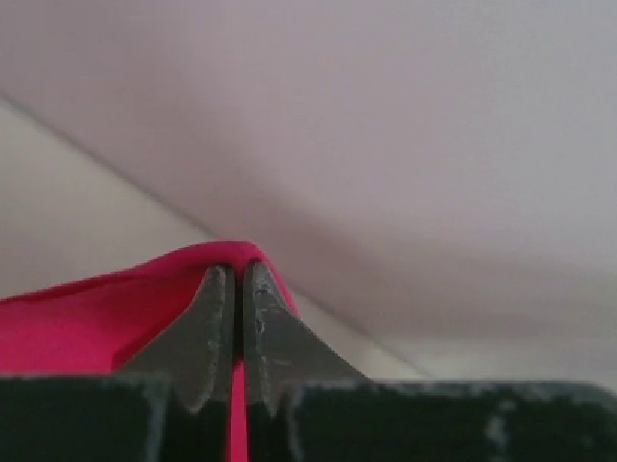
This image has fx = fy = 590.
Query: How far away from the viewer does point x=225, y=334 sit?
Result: ~9.6 centimeters
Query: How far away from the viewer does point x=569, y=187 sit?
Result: ~43.7 centimeters
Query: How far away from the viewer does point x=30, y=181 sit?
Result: ~47.7 centimeters
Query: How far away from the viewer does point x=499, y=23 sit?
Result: ~32.7 centimeters
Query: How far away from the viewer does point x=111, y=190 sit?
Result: ~53.3 centimeters
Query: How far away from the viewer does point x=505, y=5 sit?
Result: ~31.7 centimeters
